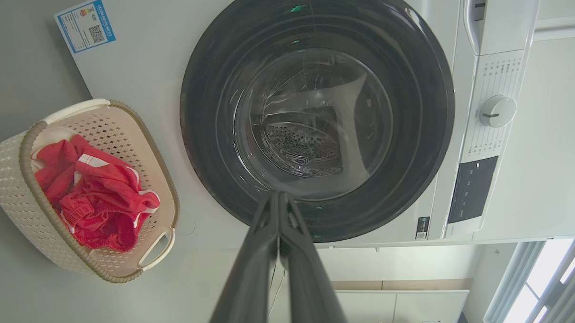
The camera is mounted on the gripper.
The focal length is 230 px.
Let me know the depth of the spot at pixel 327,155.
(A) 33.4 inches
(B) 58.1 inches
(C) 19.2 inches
(C) 19.2 inches
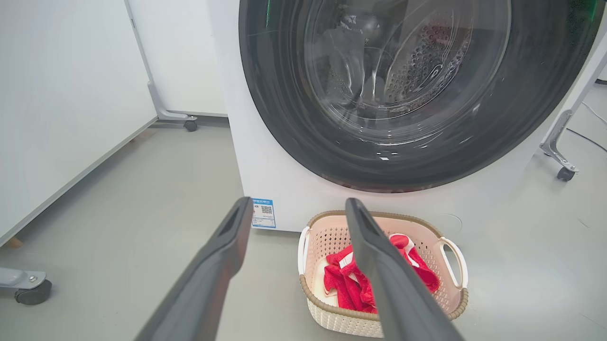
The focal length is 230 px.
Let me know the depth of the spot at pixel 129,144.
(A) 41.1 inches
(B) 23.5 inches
(A) 41.1 inches
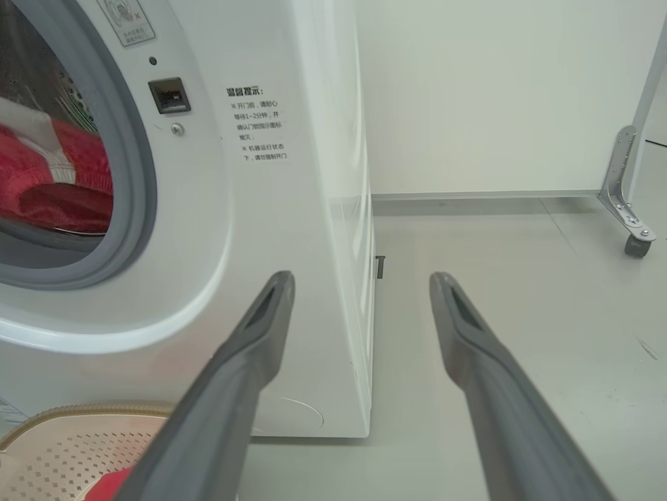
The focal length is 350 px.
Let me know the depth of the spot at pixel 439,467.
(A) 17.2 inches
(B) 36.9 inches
(A) 17.2 inches
